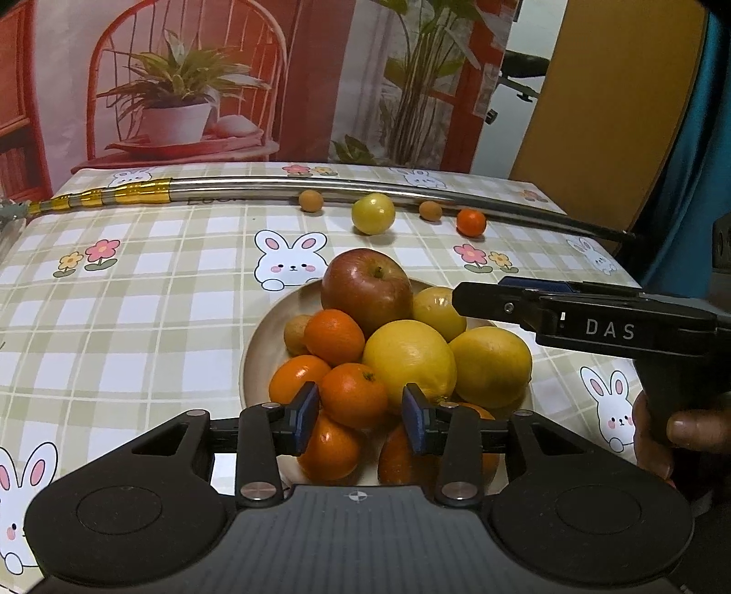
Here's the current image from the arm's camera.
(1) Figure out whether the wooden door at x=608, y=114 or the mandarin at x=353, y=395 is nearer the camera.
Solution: the mandarin
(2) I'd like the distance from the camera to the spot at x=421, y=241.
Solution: 39.2 cm
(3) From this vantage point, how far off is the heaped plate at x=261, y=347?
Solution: 22.1 cm
